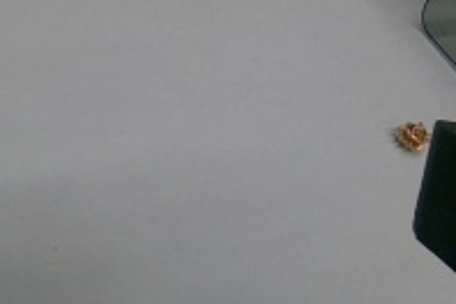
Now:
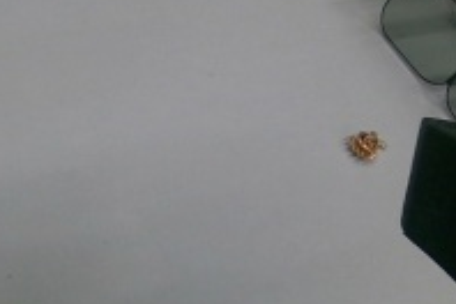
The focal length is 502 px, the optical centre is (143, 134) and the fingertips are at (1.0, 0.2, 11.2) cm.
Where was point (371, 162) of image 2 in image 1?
[419, 153]
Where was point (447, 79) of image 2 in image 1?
out of view
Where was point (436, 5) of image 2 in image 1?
out of view
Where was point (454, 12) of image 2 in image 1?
out of view
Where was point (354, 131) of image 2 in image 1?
[401, 122]
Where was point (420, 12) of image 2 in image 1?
out of view
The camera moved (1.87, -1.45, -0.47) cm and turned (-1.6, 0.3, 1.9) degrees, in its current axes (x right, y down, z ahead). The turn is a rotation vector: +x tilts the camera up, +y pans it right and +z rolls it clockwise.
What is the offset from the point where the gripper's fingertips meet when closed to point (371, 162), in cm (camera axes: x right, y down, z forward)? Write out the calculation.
Match in image 1: (419, 153)
Lens distortion: small
Corrected for the turn = (419, 153) rotated by (1.6, -0.3, -1.9) degrees = (416, 130)
Disparity in x = 416 - 371 = 45 px
Pixels from centre = 416 - 143 = 273 px
Depth = (focal length × move right - pixels from centre × move ahead) / disparity = (502 × 1.87 - 273 × (-0.47)) / 45 = (938.74 - (-128.31)) / 45 = 1067.05 / 45 = 23.7 cm
Right of the camera = (x - centre x) × depth / focal length = (371 - 143) × 23.7 / 502 = 10.8 cm
Down from the camera = (y - centre y) × depth / focal length = (162 - 134) × 23.7 / 502 = 1.3 cm
From the fingertips = (right, down, depth) - fingertips = (10.8, 1.3, 23.7) - (1.0, 0.2, 11.2) = (9.8, 1.1, 12.5) cm
Between the fingers? no
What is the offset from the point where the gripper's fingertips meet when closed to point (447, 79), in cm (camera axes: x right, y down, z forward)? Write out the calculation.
Match in image 1: out of view, so can't triangulate
Estimated depth ≈ 26.8 cm
Right of the camera ≈ 16.4 cm
Down from the camera ≈ -2.9 cm
From the fingertips = (right, down, depth) - fingertips = (16.4, -2.9, 26.8) - (1.0, 0.2, 11.2) = (15.4, -3.1, 15.6) cm
Between the fingers? no
